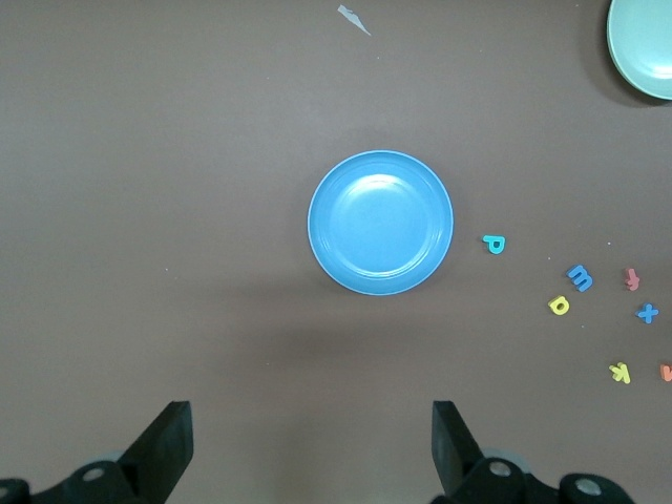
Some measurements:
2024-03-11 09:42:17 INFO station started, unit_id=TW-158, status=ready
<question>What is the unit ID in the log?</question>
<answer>TW-158</answer>
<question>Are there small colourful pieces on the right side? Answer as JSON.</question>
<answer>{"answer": "yes"}</answer>
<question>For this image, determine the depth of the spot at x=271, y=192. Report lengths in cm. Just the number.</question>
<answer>57</answer>
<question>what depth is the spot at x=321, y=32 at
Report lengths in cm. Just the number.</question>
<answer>53</answer>
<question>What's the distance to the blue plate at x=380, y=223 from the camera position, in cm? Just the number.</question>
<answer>57</answer>
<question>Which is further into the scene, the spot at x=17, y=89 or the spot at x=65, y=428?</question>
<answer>spot at x=65, y=428</answer>
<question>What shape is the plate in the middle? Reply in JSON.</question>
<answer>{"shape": "round"}</answer>
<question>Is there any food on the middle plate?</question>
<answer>No, it's empty.</answer>
